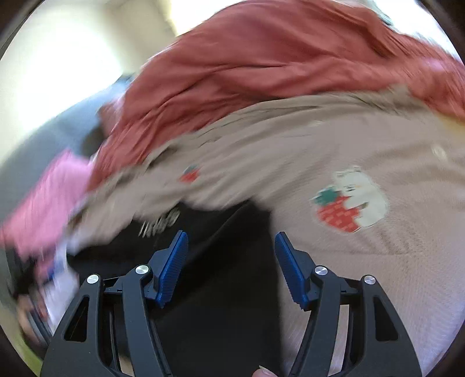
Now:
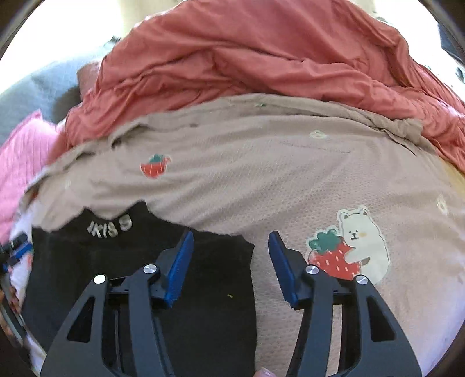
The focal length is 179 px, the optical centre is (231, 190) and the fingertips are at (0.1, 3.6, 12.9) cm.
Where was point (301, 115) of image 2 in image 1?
[299, 111]
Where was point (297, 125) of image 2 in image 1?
[297, 120]
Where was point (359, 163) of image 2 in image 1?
[354, 138]
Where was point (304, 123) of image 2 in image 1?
[303, 117]
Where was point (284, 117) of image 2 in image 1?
[285, 116]
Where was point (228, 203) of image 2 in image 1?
[251, 186]
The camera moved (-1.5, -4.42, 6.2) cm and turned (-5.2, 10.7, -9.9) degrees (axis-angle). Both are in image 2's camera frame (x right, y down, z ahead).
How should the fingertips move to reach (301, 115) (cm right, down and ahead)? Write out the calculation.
Same point in image 1: (299, 111)
Lens distortion: too large to triangulate
Depth ≈ 28.6 cm
Right of the camera ≈ 12.9 cm
Down from the camera ≈ -13.7 cm
Offset = (right, down, depth) − fingertips = (12.9, -13.7, 28.6) − (0.1, 3.6, 12.9) = (12.8, -17.3, 15.7) cm
Would closing now pinch that exact spot? no
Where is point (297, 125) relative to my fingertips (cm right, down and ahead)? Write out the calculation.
Same point in image 1: (297, 120)
Lens distortion: too large to triangulate
Depth ≈ 28.3 cm
Right of the camera ≈ 11.6 cm
Down from the camera ≈ -11.4 cm
Offset = (right, down, depth) − fingertips = (11.6, -11.4, 28.3) − (0.1, 3.6, 12.9) = (11.5, -15.0, 15.4) cm
Would closing now pinch that exact spot? no
